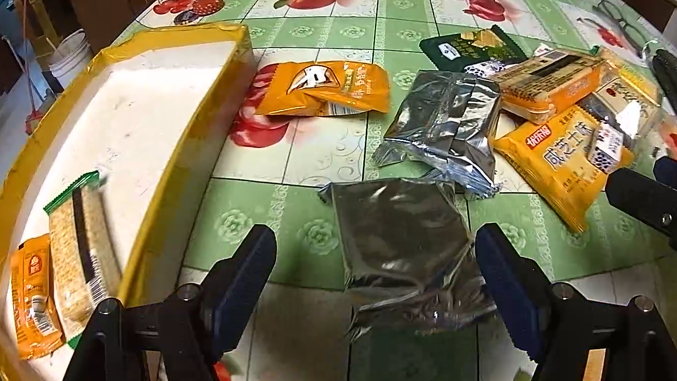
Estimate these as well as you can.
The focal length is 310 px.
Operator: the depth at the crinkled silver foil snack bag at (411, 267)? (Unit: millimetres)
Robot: approx. 122 mm
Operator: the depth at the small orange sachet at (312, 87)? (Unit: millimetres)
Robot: approx. 191 mm
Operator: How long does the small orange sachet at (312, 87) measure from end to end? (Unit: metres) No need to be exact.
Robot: approx. 0.09 m
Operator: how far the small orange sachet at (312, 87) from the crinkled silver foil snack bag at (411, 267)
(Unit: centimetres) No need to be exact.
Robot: approx. 12 cm
